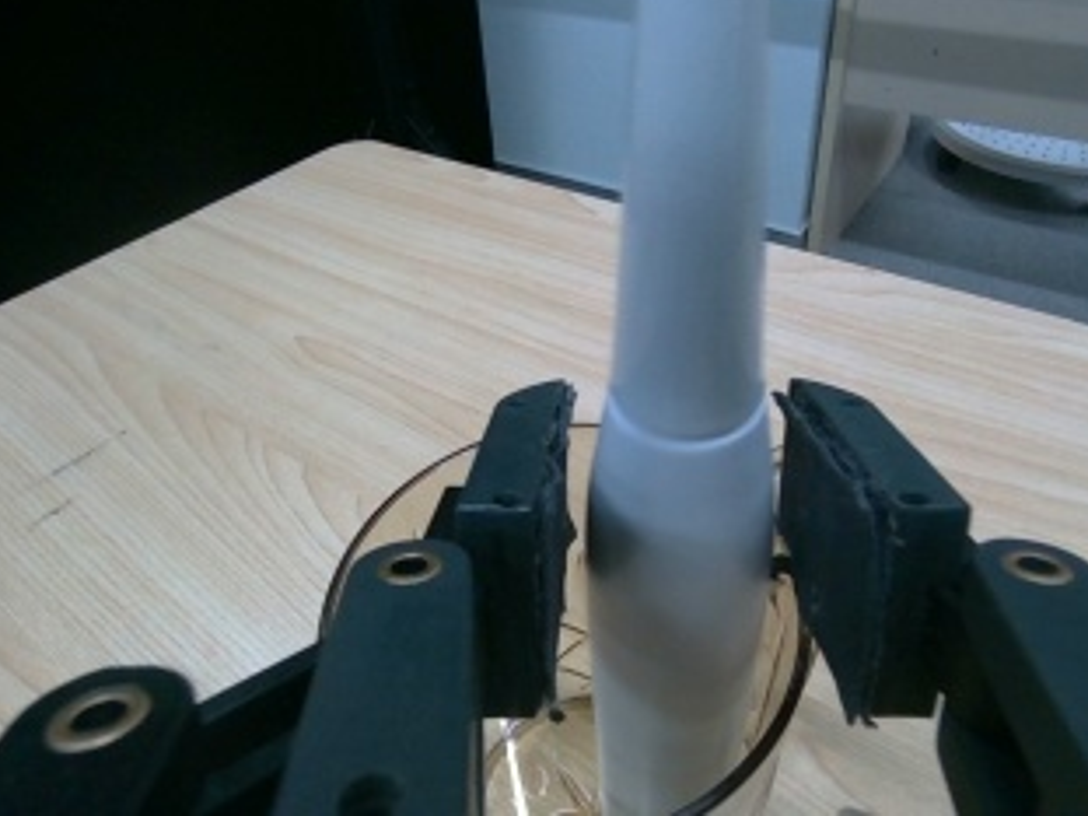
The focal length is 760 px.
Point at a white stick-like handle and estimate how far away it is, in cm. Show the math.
Pixel: (680, 485)
Opposite edges: (610, 393), (764, 393)
Size in pixels = 764 - 610 = 154 px
Physical size ≈ 1.7 cm
Distance = focal length × physical size / size in pixels = 760 × 1.7 / 154 = 8.4 cm
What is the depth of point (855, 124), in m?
1.33
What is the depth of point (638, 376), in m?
0.08
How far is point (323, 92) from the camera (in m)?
1.32
